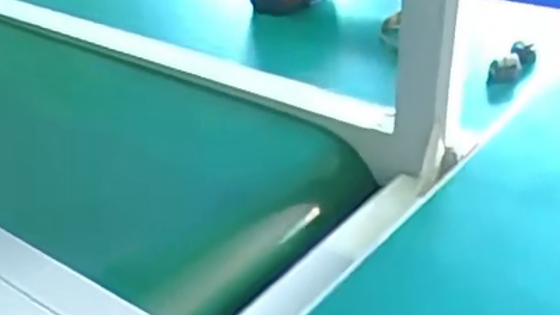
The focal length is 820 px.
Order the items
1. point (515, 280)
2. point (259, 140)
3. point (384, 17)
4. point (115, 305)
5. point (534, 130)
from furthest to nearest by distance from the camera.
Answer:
point (384, 17), point (259, 140), point (534, 130), point (515, 280), point (115, 305)

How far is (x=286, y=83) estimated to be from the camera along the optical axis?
86.5 centimetres

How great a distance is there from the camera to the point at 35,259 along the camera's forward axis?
62.1 cm

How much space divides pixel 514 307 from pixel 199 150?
0.37 meters

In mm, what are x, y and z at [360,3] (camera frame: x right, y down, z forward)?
(97, -190, 1043)

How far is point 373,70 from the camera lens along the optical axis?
896 millimetres

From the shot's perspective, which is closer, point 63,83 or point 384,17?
point 63,83

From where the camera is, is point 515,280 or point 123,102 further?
point 123,102

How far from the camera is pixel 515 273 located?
645mm

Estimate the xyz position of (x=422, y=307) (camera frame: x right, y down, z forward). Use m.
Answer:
(0.099, 0.107, 0.602)

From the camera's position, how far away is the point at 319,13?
1.06 m

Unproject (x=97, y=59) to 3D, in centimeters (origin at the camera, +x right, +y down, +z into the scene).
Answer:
(-21.7, -11.7, 95.8)

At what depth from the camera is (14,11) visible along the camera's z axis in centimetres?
110.5

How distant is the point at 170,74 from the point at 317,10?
0.786 ft

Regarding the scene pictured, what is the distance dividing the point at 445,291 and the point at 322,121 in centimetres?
25.9

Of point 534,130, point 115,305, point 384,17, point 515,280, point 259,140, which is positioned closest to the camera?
point 115,305

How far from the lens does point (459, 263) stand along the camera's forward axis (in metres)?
0.64

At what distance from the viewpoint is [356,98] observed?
0.85 m

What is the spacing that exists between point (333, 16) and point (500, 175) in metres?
0.41

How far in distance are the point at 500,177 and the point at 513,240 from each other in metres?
0.07

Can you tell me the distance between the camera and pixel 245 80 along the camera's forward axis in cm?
86.7

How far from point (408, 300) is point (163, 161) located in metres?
0.36
